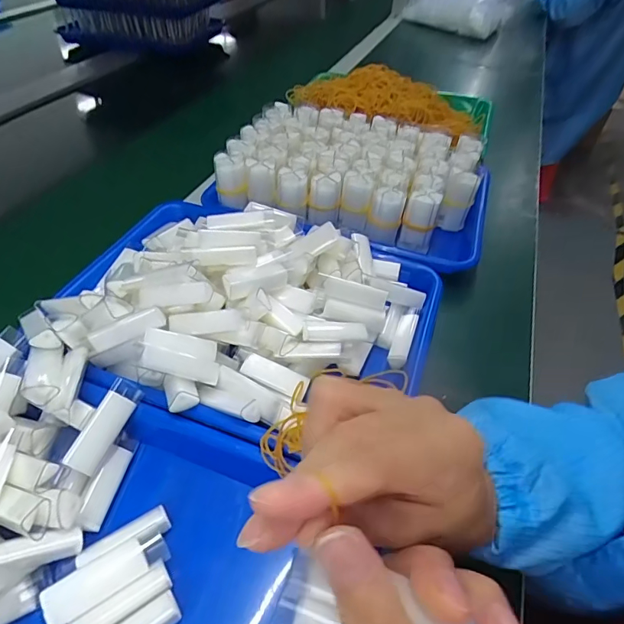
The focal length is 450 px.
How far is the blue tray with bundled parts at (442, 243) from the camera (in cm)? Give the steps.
Edge pixels: (208, 187), (477, 265)
Real span ≈ 34.9 cm
Span in the image = √((477 - 208)² + (265 - 187)²) = 280 px
Distance from the camera = focal length × real span / span in the image = 450 × 34.9 / 280 = 56.1 cm
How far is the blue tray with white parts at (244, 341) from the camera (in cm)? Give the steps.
Edge pixels: (68, 285), (419, 378)
Real span ≈ 32.5 cm
Span in the image = √((419 - 68)² + (378 - 285)²) = 363 px
Distance from the camera = focal length × real span / span in the image = 450 × 32.5 / 363 = 40.3 cm
